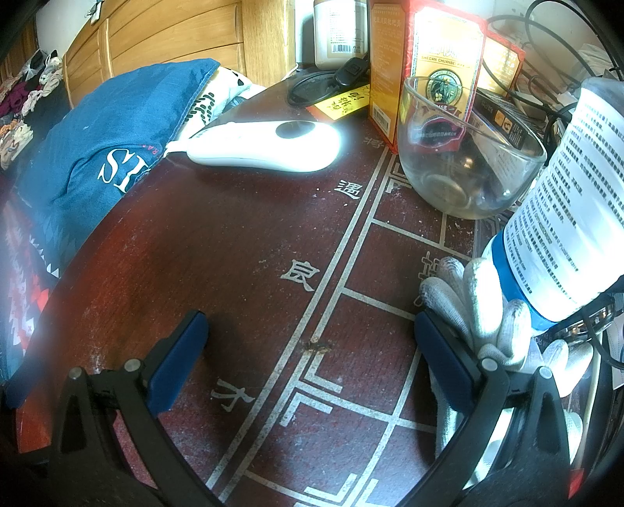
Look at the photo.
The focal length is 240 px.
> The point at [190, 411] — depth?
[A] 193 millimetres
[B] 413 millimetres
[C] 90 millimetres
C
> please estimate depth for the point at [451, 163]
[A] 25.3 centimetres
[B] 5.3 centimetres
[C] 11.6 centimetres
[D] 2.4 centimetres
C
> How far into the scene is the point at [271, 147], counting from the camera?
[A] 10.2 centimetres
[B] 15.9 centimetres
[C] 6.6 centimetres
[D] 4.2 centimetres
B
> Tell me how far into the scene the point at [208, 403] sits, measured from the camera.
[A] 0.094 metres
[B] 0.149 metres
A
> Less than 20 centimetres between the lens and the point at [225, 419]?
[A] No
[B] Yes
B
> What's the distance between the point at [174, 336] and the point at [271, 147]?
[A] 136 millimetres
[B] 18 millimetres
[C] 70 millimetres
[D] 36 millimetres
A
